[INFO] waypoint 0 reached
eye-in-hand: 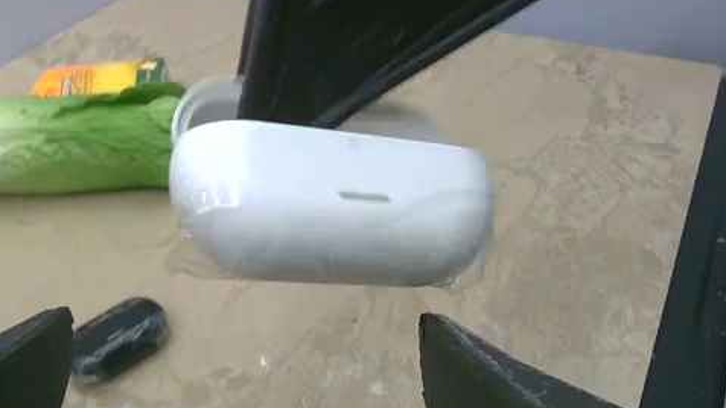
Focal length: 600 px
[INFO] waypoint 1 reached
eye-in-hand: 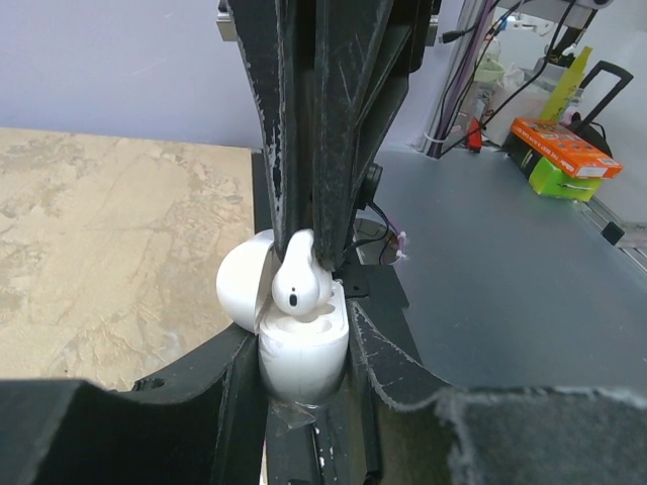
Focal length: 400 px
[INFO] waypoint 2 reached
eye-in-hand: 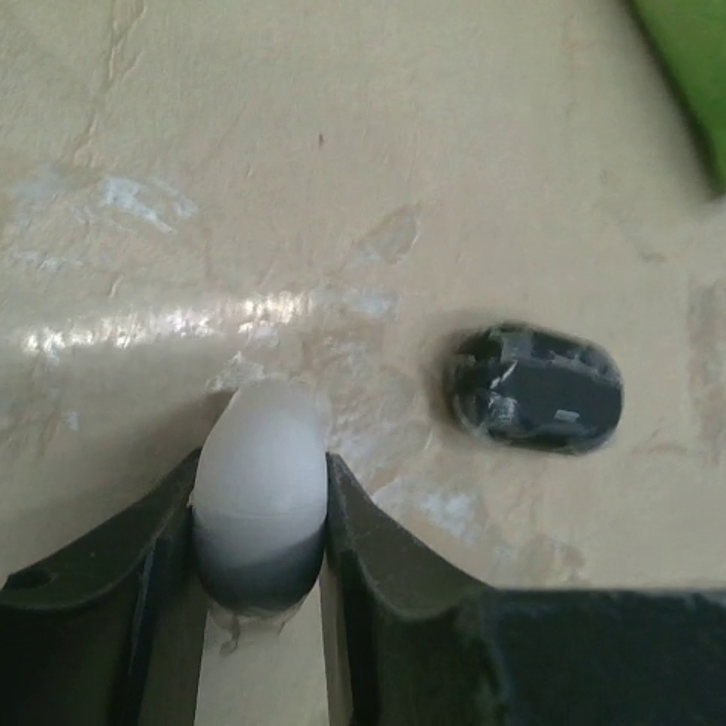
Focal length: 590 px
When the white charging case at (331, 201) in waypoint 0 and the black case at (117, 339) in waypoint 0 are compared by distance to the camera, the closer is the white charging case.
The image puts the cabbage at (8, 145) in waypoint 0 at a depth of 45.1 cm.
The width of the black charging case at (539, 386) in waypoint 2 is 3.7 cm.
